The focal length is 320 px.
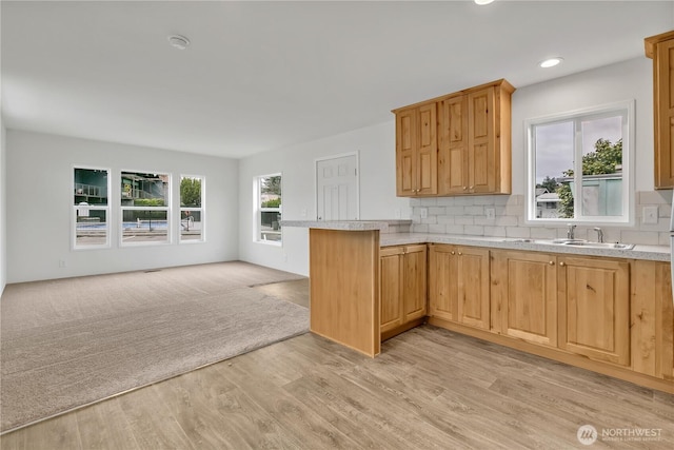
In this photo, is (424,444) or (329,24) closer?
(424,444)

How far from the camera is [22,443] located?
1.66 metres

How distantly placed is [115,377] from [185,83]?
280 centimetres

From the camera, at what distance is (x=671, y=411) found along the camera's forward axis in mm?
1943

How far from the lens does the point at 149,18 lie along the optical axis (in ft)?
7.36

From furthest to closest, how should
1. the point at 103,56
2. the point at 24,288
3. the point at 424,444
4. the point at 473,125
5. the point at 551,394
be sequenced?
the point at 24,288 → the point at 473,125 → the point at 103,56 → the point at 551,394 → the point at 424,444

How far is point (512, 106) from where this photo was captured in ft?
11.1

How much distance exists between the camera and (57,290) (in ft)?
16.0

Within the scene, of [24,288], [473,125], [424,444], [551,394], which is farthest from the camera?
[24,288]

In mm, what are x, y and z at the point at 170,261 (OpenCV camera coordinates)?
(-3643, 805, 6973)

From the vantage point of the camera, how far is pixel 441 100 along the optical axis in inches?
142

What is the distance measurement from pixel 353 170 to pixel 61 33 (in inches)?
145

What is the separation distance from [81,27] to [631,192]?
4.54m

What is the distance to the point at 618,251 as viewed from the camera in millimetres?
2260

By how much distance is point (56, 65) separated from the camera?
295 cm

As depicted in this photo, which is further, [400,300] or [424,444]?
[400,300]

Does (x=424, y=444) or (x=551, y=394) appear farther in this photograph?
(x=551, y=394)

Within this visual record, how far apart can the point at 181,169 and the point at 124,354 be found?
5.20 meters

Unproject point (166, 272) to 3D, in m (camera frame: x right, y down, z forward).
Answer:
(-3.41, 0.95, 6.41)

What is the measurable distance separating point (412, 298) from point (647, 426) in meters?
1.79

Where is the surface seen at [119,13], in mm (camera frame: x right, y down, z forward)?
(-1484, -1444, 2180)

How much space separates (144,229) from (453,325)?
636 cm

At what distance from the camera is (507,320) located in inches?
112
